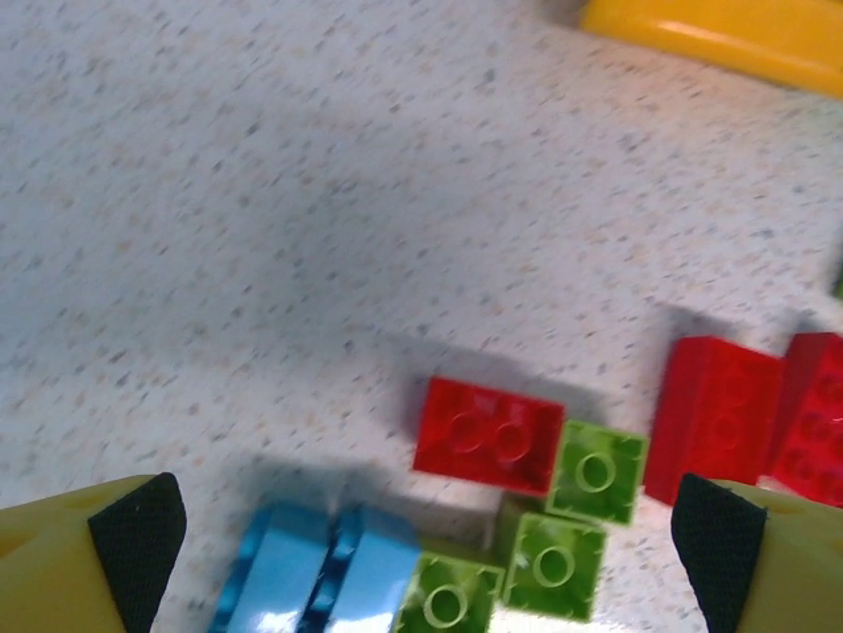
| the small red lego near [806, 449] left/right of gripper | Right |
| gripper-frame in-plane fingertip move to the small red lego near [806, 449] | Right 14.4 cm; down 6.1 cm |
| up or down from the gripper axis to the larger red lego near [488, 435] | Down |
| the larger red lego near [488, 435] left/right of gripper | Right |
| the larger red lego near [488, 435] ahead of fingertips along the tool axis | 6.8 cm |
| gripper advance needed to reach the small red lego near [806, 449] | 8.5 cm |
